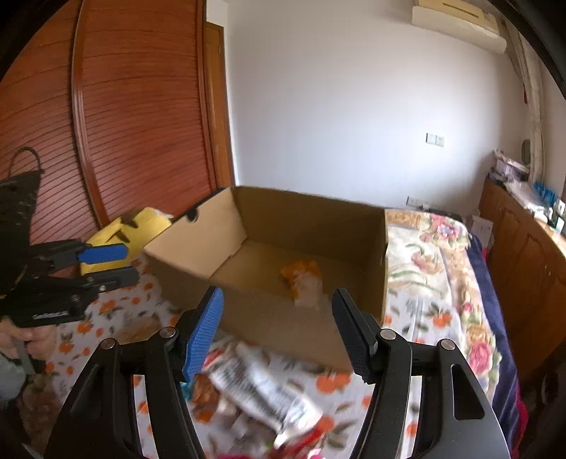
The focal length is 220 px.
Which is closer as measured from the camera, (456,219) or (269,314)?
(269,314)

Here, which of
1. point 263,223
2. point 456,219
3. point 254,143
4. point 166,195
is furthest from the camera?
point 254,143

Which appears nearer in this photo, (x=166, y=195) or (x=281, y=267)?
(x=281, y=267)

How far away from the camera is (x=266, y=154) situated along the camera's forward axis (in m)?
2.06

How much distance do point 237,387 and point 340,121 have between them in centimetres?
190.2

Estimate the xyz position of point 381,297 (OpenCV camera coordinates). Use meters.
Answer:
(0.100, 0.062, 0.187)

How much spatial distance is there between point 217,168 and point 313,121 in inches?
40.30

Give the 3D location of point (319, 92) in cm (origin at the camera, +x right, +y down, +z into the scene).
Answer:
(35.5, -120.1, 154.2)

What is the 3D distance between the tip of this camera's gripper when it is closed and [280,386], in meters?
0.17

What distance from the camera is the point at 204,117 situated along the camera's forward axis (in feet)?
3.30

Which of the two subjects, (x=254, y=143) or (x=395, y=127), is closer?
(x=395, y=127)

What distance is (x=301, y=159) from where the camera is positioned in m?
1.95

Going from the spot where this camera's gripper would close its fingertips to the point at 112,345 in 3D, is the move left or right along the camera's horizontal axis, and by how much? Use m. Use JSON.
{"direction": "left", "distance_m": 0.063}

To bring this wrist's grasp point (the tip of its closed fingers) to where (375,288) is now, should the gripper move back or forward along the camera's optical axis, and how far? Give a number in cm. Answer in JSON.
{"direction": "forward", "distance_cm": 10.3}

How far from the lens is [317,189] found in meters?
2.04

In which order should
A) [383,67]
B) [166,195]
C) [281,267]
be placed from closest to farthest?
[281,267] → [166,195] → [383,67]

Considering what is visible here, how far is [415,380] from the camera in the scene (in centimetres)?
19.2

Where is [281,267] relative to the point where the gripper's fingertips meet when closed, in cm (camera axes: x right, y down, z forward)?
(0.7, 2.7, 27.4)

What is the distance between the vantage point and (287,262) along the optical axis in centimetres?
41.4

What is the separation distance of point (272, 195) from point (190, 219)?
0.16m

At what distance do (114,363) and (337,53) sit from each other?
2.04m

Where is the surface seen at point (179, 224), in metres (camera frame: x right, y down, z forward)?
(-0.156, -0.015, 0.322)

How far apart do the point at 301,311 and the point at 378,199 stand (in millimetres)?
1922

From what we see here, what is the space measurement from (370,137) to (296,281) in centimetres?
169.6

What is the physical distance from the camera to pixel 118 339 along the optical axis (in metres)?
0.25

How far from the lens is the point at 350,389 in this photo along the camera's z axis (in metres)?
0.20

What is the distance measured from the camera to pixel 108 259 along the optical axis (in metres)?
0.18
